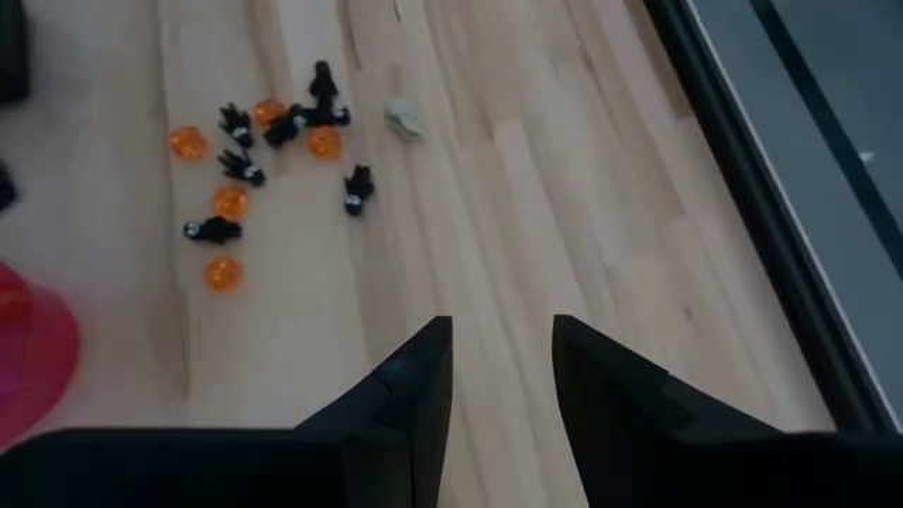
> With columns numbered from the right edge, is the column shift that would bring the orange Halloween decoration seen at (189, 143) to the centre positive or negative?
negative
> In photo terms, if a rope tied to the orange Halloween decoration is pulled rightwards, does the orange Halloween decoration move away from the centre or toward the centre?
toward the centre
